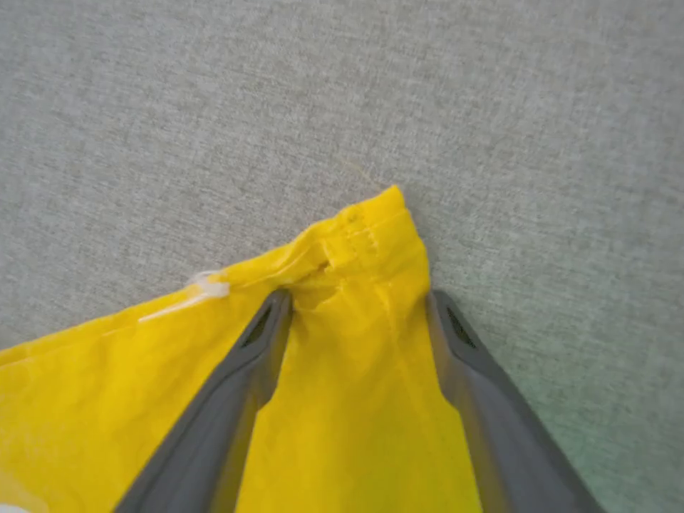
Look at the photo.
The spot at <144, 402> is how far from the camera? ~117 mm
Ranking the spot at <5, 474> and the spot at <384, 385> by distance from the camera, which comes out farther? The spot at <5, 474>
Tell me how far into the scene the spot at <3, 340> sits, measured from the camera. ~130 mm
what is distance of the spot at <155, 370> to the camera ~118 mm
